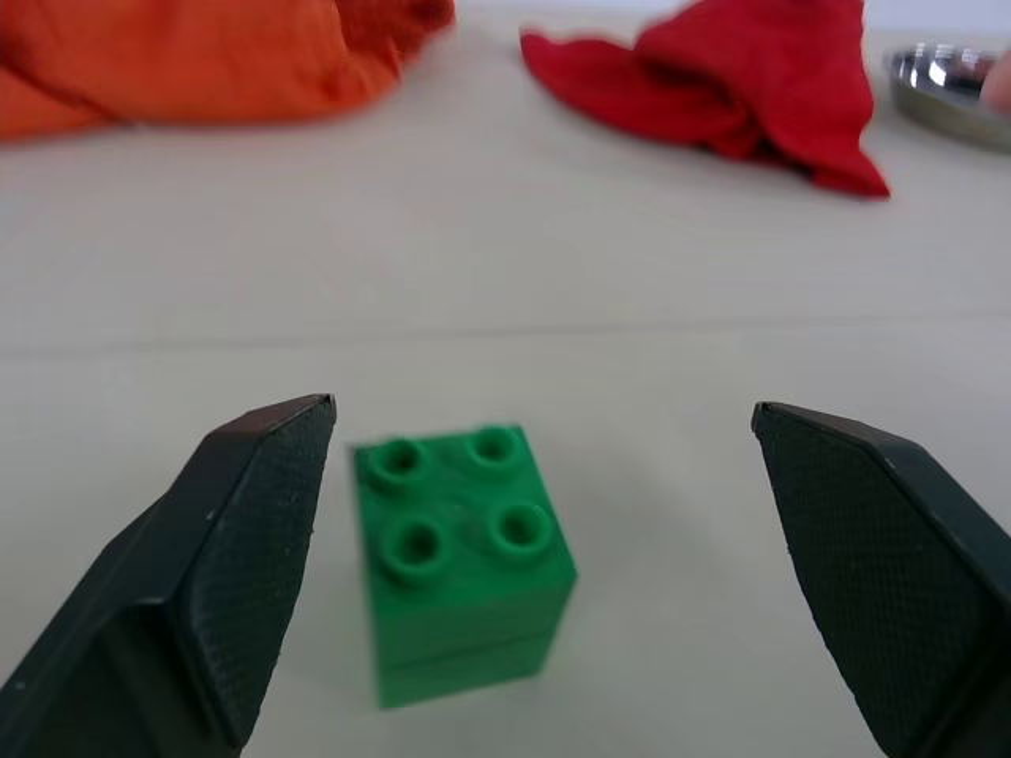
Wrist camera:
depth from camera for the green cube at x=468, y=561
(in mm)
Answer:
Around 98 mm.
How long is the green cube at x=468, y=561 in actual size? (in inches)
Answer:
Around 1.8 in.
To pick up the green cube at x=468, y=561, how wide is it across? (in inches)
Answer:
Around 1.3 in.
